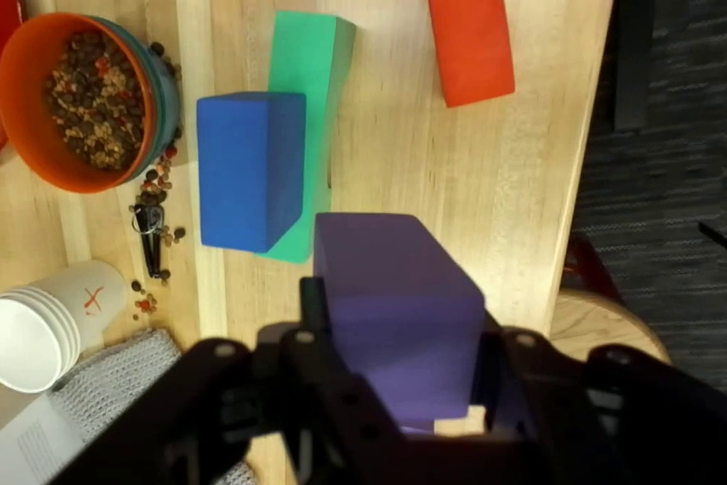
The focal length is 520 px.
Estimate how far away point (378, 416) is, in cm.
9.1
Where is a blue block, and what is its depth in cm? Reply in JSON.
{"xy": [250, 123], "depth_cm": 24.5}
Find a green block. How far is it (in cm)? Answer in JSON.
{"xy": [314, 36], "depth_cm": 29.6}
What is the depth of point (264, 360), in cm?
12.3
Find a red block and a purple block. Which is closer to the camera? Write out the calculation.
Red block: at (469, 20), depth ~ 27.4 cm
Purple block: at (406, 300), depth ~ 12.6 cm
Depths: 12.6 < 27.4
Closer: purple block
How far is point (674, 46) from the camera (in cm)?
114.4
